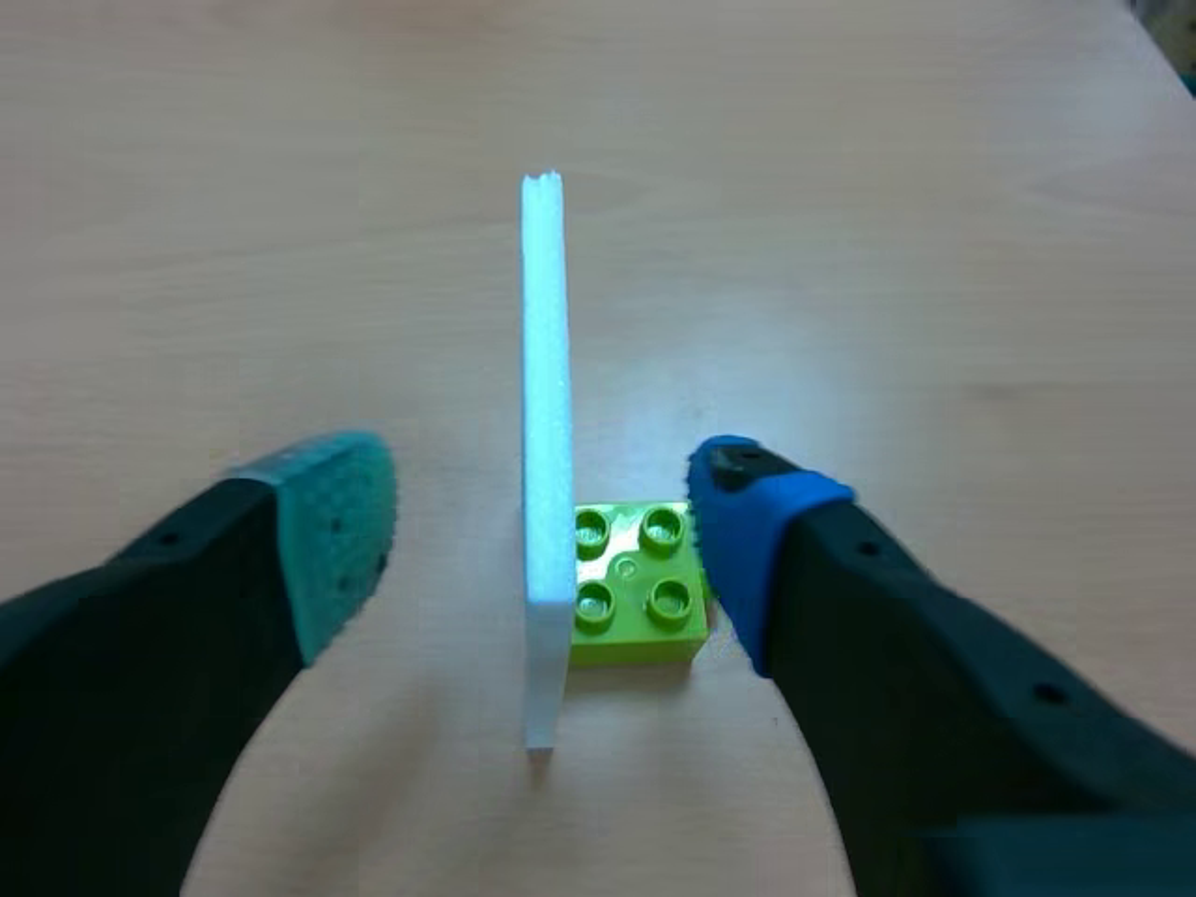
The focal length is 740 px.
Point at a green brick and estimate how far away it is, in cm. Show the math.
Location: (641, 583)
Endpoints: (639, 503), (639, 662)
Apparent size = 662 − 503 = 159 px
True size ≈ 3.5 cm
Distance from the camera = focal length × true size / apparent size = 740 × 3.5 / 159 = 16.3 cm
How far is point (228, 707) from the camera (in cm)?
9.8
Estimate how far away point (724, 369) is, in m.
0.216
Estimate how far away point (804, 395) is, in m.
0.213
